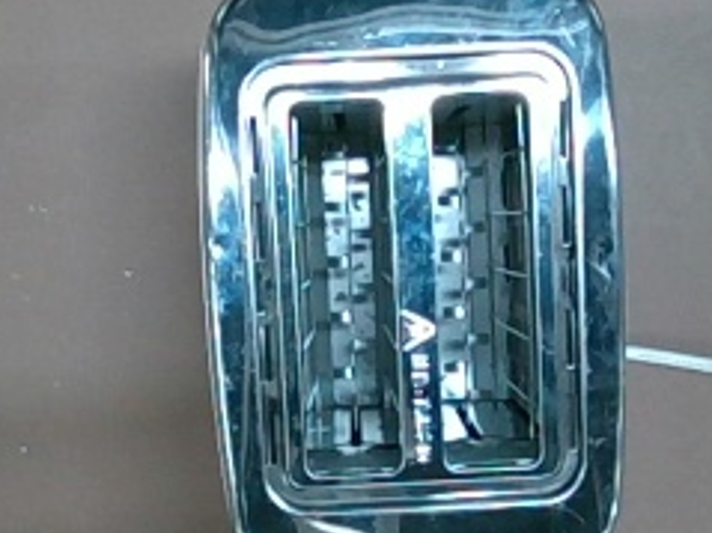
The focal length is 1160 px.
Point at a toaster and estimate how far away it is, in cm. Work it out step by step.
Pixel: (409, 266)
Endpoints: (207, 289), (623, 263)
Apparent span = √((623 - 207)² + (289 - 263)²) = 417 px
True span ≈ 15.5 cm
Distance from the camera = focal length × true span / apparent span = 1160 × 15.5 / 417 = 43.1 cm
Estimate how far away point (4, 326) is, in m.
0.604
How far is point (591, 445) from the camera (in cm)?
43.7
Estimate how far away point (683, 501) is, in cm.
61.4
